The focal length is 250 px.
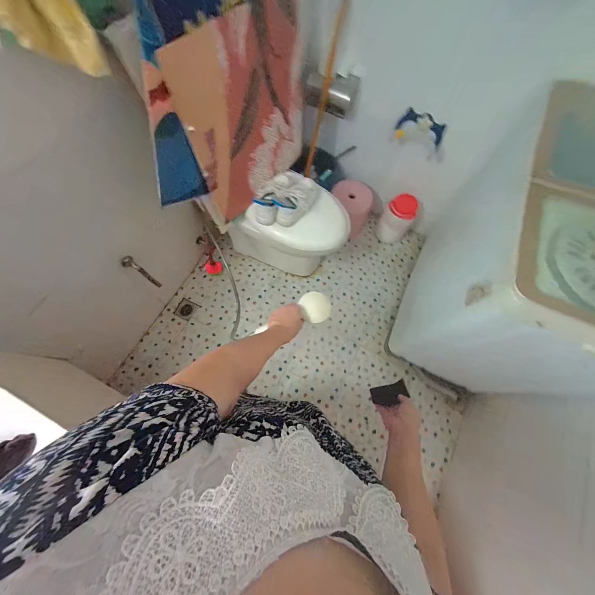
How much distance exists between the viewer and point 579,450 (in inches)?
32.75

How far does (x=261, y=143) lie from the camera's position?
0.923 m

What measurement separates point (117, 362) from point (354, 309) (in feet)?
4.093

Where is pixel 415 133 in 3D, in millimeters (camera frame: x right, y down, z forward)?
(546, -757, 1174)

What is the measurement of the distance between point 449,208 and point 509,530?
1412mm

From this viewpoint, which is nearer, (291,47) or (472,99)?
(291,47)

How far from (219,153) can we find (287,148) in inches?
14.47

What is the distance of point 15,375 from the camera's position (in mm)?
849

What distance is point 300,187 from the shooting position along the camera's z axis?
109.0 cm

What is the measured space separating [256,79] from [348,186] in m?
0.843

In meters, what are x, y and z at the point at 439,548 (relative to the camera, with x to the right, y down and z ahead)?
(0.584, 1.036, 1.048)

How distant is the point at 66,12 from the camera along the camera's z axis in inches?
17.53

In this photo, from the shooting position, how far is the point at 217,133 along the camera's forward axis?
77.0cm

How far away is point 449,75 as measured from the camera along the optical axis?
43.17 inches

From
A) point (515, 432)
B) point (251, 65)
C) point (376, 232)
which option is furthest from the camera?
point (376, 232)

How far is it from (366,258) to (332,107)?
2.619 feet

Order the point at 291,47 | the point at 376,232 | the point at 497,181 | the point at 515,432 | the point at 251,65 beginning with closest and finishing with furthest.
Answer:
the point at 251,65, the point at 291,47, the point at 515,432, the point at 497,181, the point at 376,232

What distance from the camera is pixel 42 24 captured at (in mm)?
433

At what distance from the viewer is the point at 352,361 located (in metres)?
1.358

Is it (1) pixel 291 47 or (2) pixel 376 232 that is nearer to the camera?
(1) pixel 291 47

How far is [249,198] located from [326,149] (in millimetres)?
659

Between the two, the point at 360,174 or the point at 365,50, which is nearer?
the point at 365,50

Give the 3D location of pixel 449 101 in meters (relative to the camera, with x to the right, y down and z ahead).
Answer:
(0.691, -0.892, 1.154)
